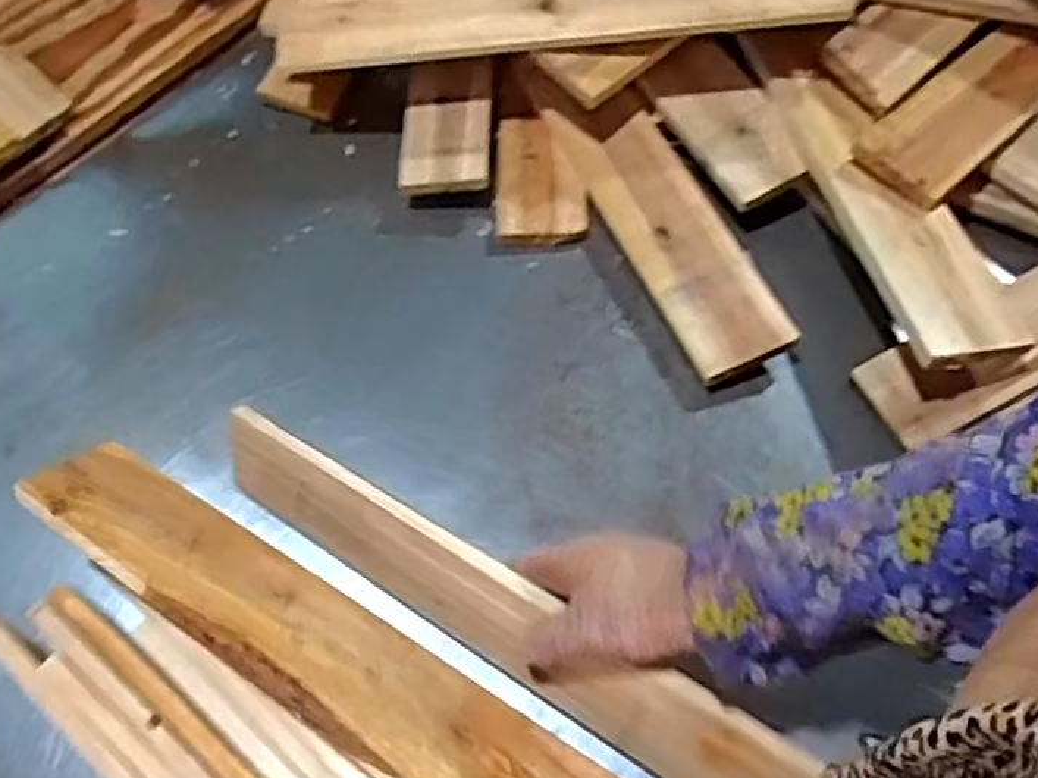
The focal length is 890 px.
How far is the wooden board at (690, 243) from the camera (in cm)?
76.4
